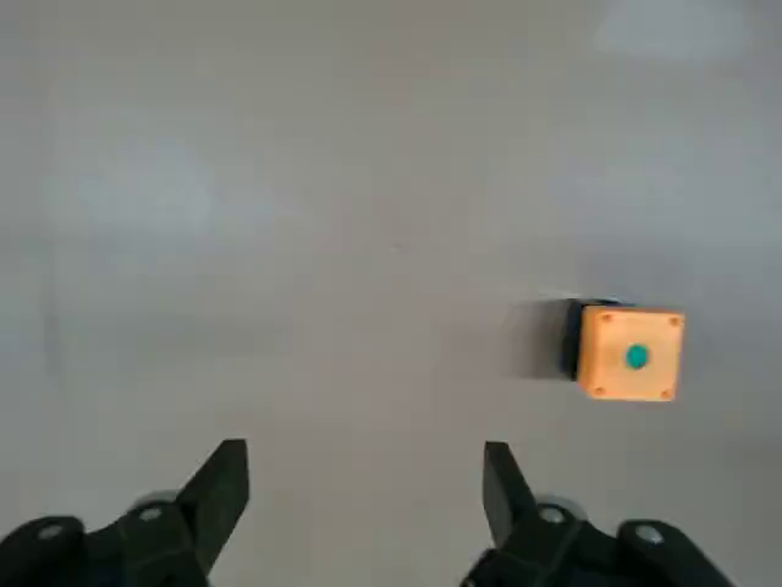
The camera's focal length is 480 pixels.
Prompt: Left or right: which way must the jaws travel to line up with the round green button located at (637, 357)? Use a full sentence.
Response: Compared with the jaws, the round green button located at (637, 357) is off to the right.

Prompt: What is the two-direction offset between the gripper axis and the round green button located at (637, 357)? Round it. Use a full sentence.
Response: To line the gripper up with the round green button located at (637, 357) in its own frame, it should move 22 centimeters to the right and 3 centimeters down.

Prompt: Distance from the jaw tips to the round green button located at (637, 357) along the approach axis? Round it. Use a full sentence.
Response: Ignoring sideways offset, the round green button located at (637, 357) is ahead of the fingertips along the tool axis by 26 centimeters.

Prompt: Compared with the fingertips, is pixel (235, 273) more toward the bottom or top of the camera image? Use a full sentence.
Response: Pixel (235, 273) is closer to the top edge than the fingertips.

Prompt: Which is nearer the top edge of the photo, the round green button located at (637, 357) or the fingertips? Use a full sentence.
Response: The round green button located at (637, 357) is nearer the top of the photo than the fingertips.

